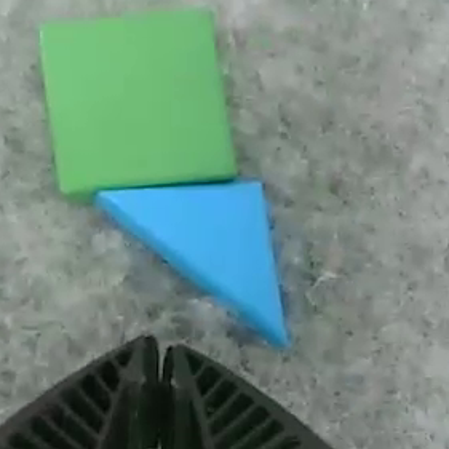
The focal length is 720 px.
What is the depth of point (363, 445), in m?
0.16
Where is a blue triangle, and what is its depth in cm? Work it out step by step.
Location: (202, 250)
Edges: (186, 277), (258, 183)
Span in the image = √((258 - 186)² + (277 - 183)²) = 118 px
True span ≈ 2.5 cm
Depth = focal length × true span / span in the image = 720 × 2.5 / 118 = 15.3 cm
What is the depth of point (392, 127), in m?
0.17
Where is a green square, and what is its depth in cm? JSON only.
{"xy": [139, 99], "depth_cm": 14.5}
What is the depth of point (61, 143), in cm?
14.2
